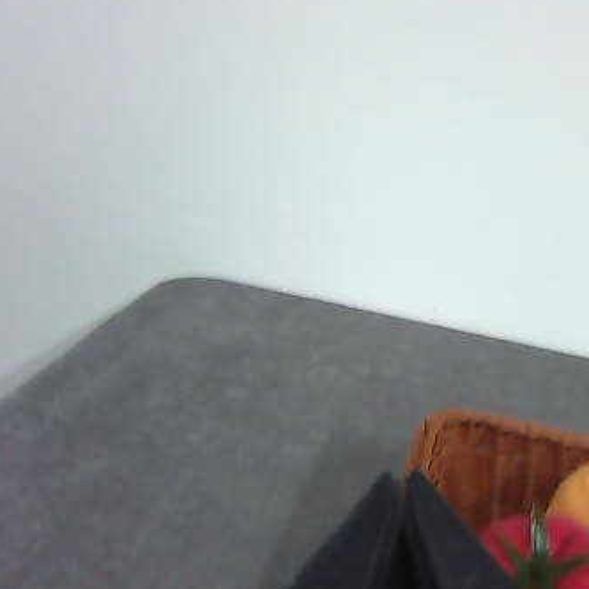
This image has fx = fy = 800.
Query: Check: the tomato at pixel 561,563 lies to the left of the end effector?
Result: no
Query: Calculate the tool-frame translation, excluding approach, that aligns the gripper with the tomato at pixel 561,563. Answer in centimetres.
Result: 6.6 right / 15.2 down
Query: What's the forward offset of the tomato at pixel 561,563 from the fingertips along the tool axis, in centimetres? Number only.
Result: 17.7
